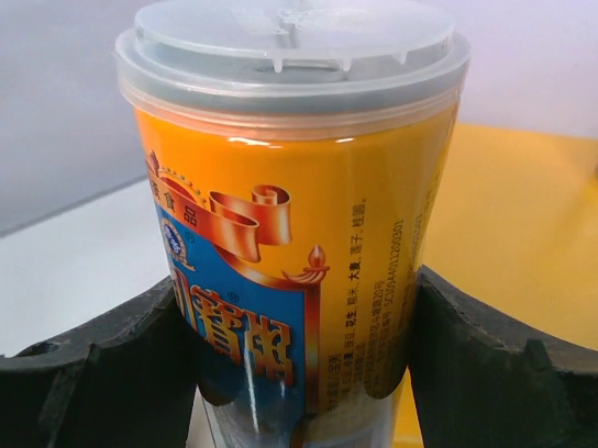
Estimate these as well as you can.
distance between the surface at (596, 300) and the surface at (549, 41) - 38 centimetres.
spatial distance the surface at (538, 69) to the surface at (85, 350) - 61 centimetres.
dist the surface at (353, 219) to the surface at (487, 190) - 31 centimetres.
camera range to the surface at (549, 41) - 51 centimetres.
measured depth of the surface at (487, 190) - 34 centimetres.
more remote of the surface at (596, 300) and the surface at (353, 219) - The surface at (596, 300).
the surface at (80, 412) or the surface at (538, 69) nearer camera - The surface at (80, 412).
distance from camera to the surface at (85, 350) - 7 centimetres.
